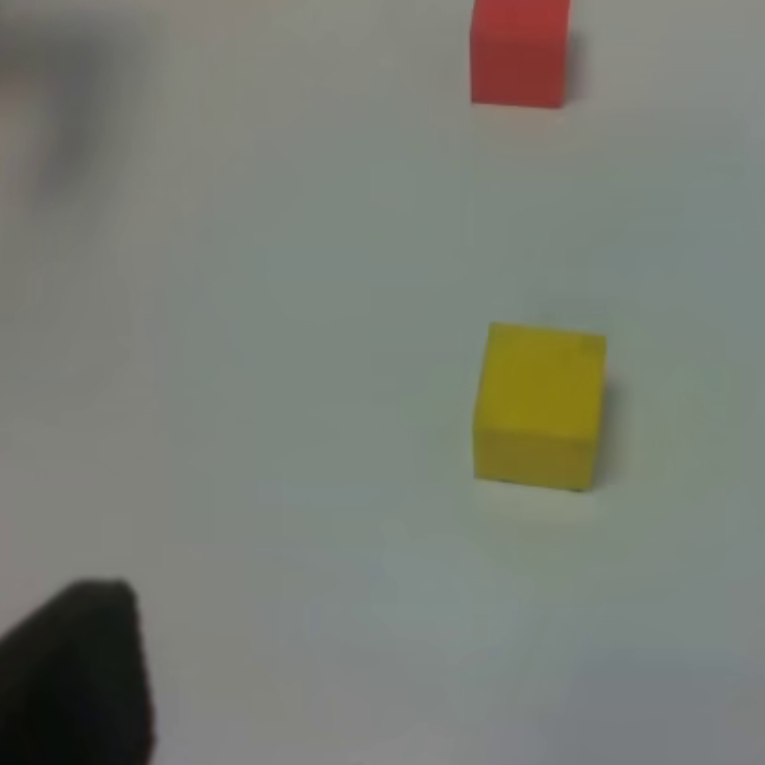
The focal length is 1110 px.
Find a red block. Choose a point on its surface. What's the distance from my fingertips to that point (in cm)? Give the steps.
Where the fingertips would meet: pixel (528, 630), depth ≈ 12.0 cm
Red block: pixel (522, 34), depth ≈ 46.5 cm
Ahead = object depth - fingertip depth = 46.5 - 12.0 = 34.5 cm
Right of the fingertips ≈ 1.1 cm
Down from the fingertips ≈ -15.9 cm
Distance = sqrt(ahead^2 + right^2 + down^2) = sqrt(34.5^2 + 1.1^2 + (-15.9)^2) = 38.0 cm
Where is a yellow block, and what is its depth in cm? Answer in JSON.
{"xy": [537, 407], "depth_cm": 36.1}
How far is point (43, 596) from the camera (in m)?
0.365
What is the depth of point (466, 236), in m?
0.452
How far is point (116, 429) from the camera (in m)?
0.402
